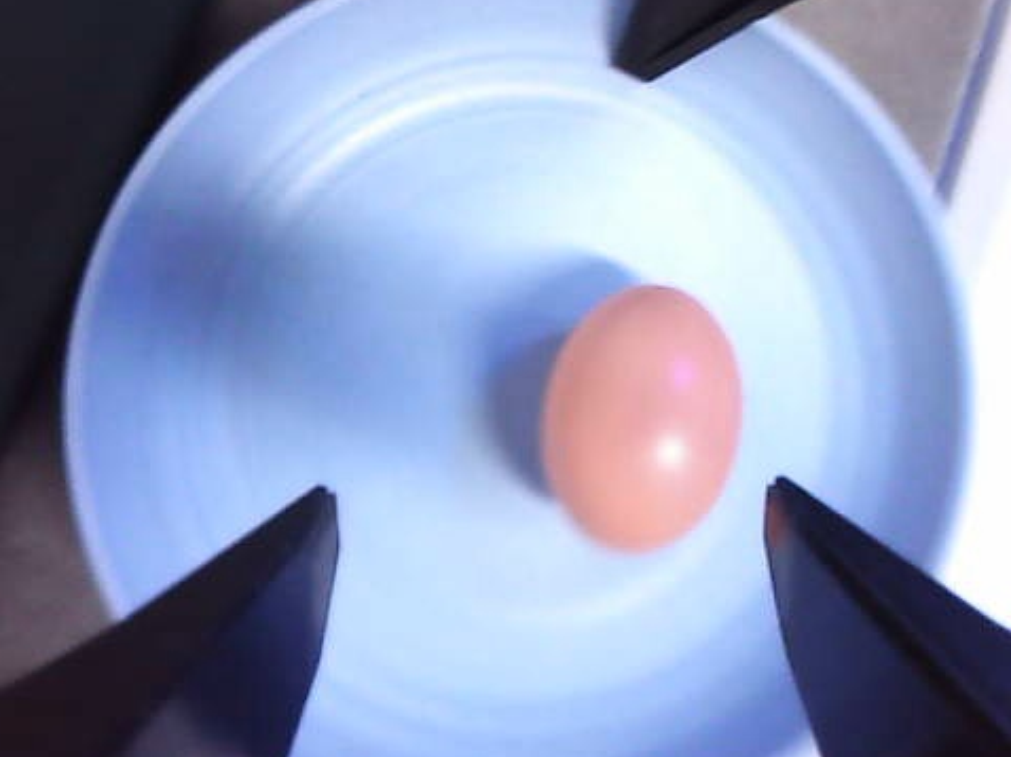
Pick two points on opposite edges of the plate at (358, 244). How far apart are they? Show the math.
Physical span ≈ 21.9 cm
Edge pixels: (68, 366), (965, 366)
Apparent span = 965 - 68 = 897 px
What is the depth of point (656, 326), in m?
0.23
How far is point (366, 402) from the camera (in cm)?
25.6
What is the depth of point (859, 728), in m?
0.10
